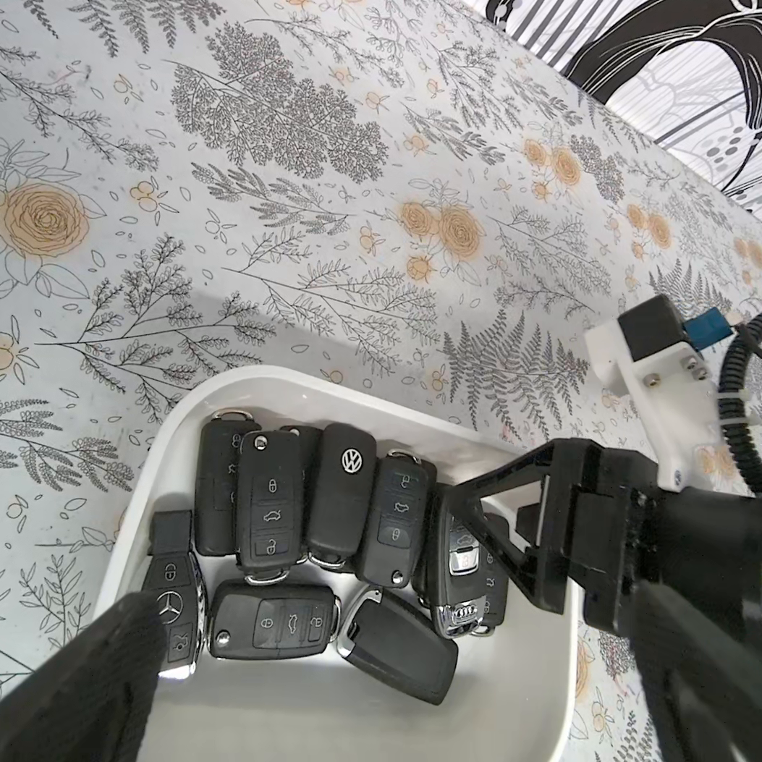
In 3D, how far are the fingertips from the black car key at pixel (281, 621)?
Approximately 18.9 centimetres.

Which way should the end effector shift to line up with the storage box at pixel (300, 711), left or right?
Left.

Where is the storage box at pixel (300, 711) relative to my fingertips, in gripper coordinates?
4.8 centimetres to the left / 20.3 centimetres down / 8.7 centimetres forward.

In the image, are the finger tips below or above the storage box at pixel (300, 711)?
Above.

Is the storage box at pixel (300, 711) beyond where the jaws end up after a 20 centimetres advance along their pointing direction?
No.

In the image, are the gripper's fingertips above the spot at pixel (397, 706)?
Yes.

